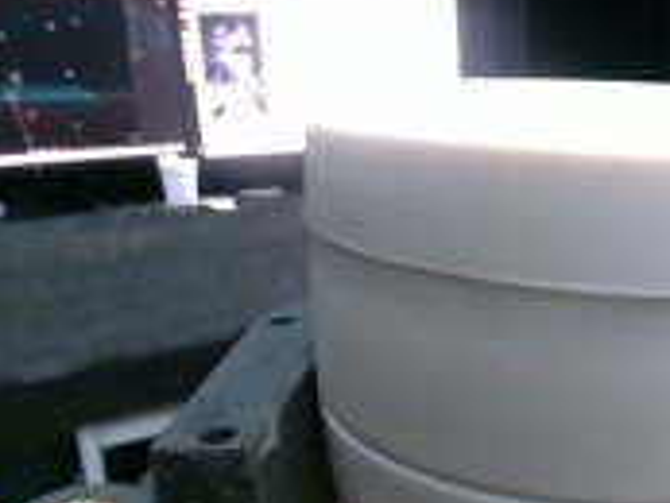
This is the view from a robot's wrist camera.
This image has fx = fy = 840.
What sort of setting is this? Indoors, near lit screens
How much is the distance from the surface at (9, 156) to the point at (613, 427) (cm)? 206.0 centimetres
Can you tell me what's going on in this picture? A big, pale, rounded object with ridges fills the right side, next to a dark block with holes in it, with bright screens glowing in the blurry background.
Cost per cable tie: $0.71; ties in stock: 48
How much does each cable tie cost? $0.71
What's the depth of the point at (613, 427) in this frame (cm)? 6.1 centimetres
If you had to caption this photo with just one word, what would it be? Close-up
